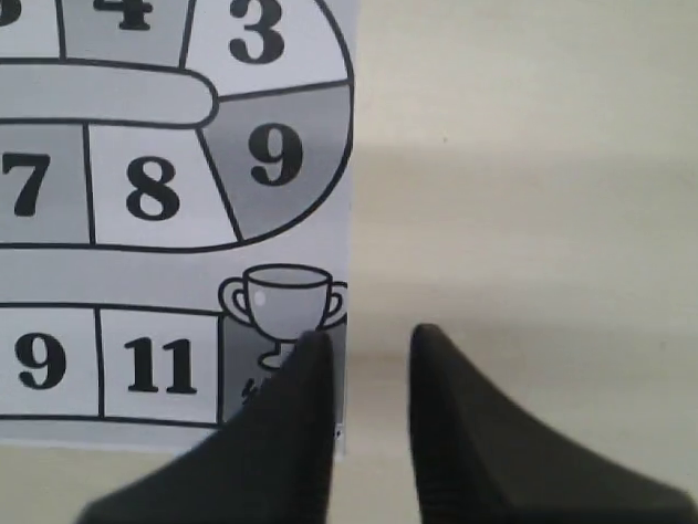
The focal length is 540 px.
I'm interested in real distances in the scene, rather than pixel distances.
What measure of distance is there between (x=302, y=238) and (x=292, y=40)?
0.226 feet

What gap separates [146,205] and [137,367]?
6.4cm

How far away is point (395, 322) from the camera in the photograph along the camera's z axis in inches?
8.13

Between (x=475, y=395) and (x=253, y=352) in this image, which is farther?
(x=253, y=352)

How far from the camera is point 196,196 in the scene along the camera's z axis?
198mm

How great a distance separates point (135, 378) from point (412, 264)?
116 mm

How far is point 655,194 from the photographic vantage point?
192mm

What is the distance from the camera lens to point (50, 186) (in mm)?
198

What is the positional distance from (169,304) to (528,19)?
0.163 m

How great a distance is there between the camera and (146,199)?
198 millimetres

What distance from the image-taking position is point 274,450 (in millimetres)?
71

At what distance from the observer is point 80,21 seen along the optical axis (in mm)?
185

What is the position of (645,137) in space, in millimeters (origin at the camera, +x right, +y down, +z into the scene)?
(102, -43, 188)

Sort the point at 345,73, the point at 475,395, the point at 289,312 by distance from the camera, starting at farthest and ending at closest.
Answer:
the point at 289,312, the point at 345,73, the point at 475,395

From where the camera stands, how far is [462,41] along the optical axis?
0.599 ft

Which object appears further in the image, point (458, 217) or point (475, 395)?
point (458, 217)

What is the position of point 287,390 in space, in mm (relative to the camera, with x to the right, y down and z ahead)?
(-10, 21, 89)

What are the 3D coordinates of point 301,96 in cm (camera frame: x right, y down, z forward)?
(-1.7, -5.8, 18.8)

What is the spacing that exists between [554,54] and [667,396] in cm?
13.4

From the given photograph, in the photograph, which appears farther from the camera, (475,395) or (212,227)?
(212,227)

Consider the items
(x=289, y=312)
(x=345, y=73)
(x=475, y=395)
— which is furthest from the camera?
(x=289, y=312)

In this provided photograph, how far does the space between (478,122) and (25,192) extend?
0.539 ft

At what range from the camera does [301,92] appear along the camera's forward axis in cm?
18.8
